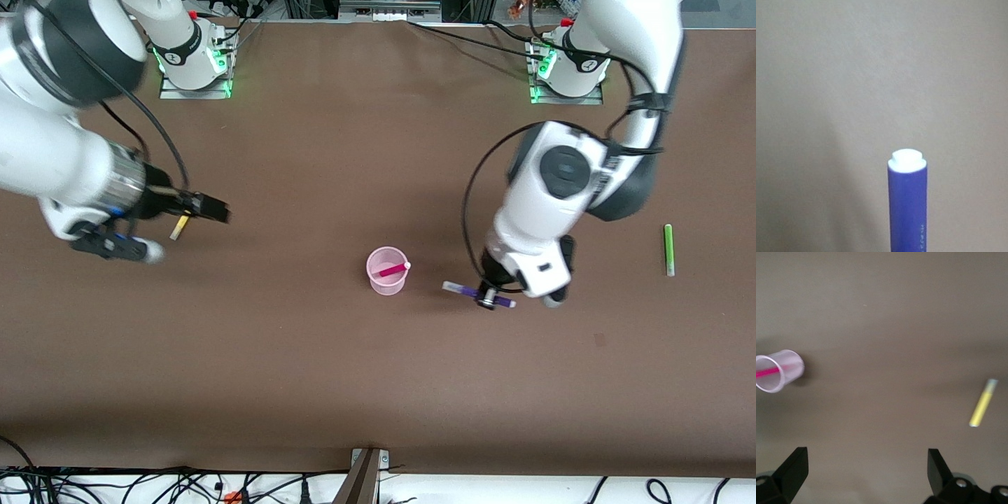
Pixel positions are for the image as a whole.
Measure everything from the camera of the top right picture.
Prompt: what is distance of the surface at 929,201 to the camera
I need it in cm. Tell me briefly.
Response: I'd say 36.8cm.

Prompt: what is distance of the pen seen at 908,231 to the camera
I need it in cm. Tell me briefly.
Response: I'd say 13.6cm.

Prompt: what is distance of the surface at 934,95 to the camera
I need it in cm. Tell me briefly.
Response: I'd say 36.6cm.

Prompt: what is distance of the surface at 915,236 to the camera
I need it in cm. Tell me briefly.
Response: I'd say 13.7cm.

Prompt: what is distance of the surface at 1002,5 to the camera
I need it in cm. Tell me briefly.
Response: I'd say 36.8cm.

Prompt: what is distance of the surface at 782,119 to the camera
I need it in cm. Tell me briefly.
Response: I'd say 35.5cm.

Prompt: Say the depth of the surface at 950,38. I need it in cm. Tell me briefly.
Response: It's roughly 36.5cm from the lens.

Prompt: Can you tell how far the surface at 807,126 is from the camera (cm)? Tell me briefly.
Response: About 35.7cm.

